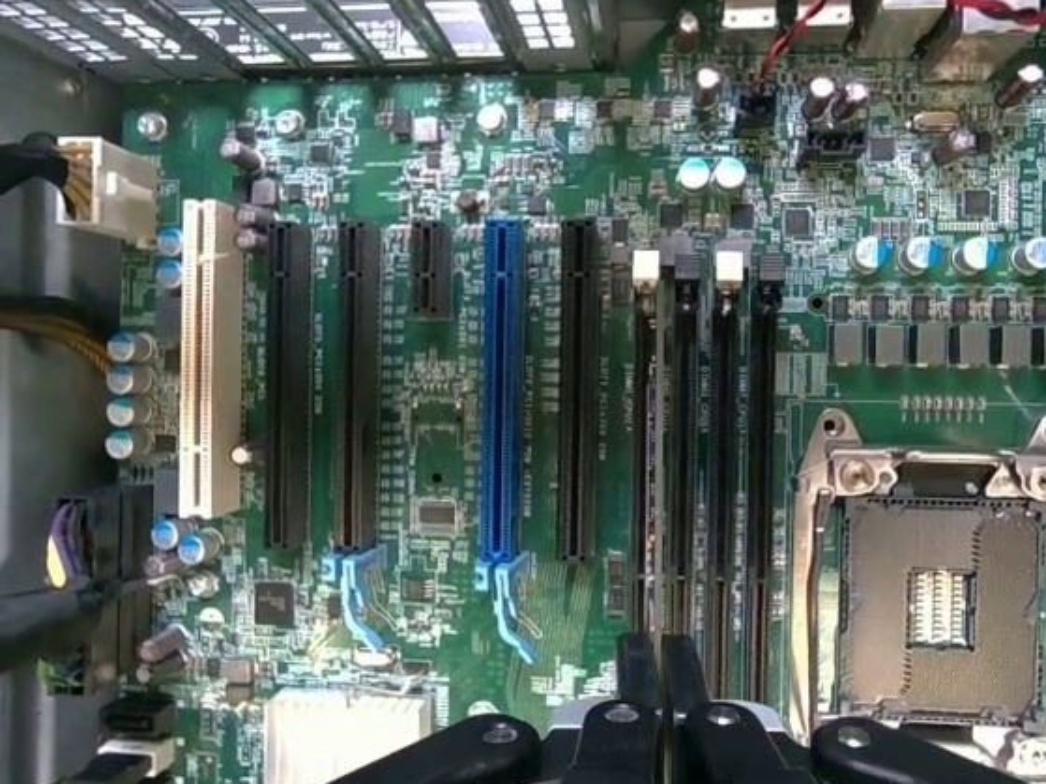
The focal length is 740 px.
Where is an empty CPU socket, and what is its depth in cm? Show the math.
Position in the image: (936, 595)
Edge pixels: (938, 716), (945, 499)
Apparent size = √((945 − 938)² + (716 − 499)²) = 217 px
Real size ≈ 5.7 cm
Distance = focal length × real size / apparent size = 740 × 5.7 / 217 = 19.4 cm
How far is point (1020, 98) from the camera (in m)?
0.19
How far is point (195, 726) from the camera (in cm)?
21.3
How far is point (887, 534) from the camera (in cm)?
19.3
